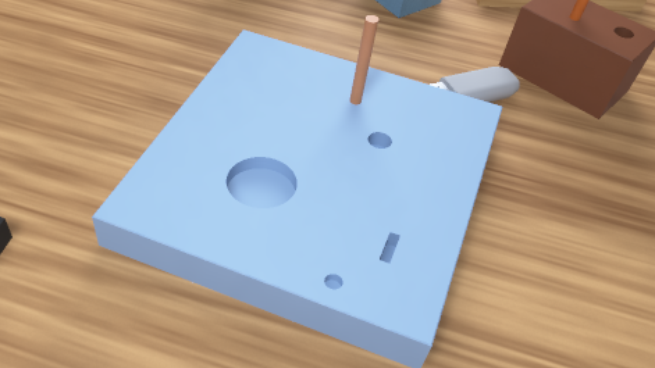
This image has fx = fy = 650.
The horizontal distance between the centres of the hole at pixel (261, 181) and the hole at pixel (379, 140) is 5.9 cm.
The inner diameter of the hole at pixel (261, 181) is 2.9 cm.
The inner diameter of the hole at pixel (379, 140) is 1.1 cm.
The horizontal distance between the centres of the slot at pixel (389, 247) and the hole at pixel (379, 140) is 6.0 cm.
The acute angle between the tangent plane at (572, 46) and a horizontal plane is 90 degrees.
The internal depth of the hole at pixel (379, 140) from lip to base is 0.8 cm.
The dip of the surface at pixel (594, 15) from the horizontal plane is 0 degrees.
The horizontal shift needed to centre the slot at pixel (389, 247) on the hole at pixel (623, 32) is 17.9 cm.
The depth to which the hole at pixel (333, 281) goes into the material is 0.4 cm.
